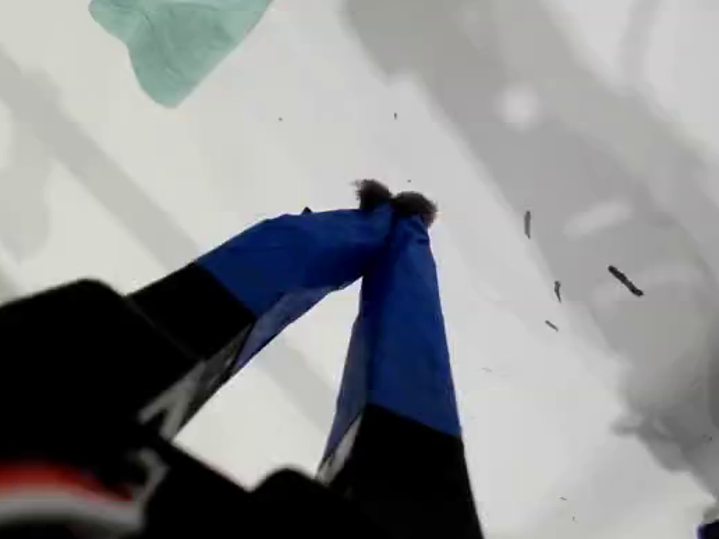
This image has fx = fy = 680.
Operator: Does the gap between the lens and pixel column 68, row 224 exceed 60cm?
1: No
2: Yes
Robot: 1
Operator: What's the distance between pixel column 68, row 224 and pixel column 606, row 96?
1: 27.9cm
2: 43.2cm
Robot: 1
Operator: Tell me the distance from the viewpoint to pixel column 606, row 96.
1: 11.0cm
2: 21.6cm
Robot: 2
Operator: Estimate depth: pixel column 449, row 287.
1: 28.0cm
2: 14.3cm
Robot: 1
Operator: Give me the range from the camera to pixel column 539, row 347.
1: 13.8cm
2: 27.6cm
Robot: 2
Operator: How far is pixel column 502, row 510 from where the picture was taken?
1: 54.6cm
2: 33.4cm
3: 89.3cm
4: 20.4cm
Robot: 2
